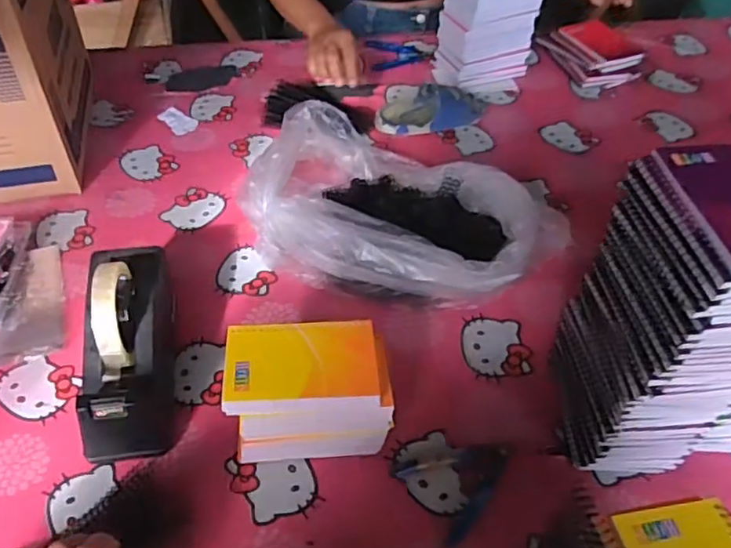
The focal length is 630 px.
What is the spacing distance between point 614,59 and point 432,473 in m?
0.849

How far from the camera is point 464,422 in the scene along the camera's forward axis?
2.069ft

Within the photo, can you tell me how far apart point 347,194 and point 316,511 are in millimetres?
413

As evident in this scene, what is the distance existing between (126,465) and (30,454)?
3.85 inches

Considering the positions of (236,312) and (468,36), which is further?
(468,36)

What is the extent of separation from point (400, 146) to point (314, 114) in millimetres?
191

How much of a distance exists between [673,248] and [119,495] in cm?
50.6

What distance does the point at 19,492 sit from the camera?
567 mm

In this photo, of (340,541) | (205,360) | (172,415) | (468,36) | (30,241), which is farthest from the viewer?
(468,36)

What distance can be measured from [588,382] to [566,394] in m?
0.068

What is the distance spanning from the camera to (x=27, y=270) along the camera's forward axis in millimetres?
783

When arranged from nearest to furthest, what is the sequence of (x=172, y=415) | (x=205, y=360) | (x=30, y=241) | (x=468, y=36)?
1. (x=172, y=415)
2. (x=205, y=360)
3. (x=30, y=241)
4. (x=468, y=36)

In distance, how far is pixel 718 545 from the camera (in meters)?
0.425

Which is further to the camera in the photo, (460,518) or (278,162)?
(278,162)

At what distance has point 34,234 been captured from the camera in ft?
2.637

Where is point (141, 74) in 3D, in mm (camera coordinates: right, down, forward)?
(-400, -356, 1095)

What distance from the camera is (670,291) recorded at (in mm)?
458

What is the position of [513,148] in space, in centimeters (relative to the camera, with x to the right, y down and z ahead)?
(22.7, -19.4, 98.3)

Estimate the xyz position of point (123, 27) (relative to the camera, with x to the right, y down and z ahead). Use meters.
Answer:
(-0.859, -0.876, 2.174)

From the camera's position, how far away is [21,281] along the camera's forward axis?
30.51 inches

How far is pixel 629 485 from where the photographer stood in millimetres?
607

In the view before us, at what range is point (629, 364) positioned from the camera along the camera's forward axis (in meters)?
0.517

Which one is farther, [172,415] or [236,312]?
[236,312]
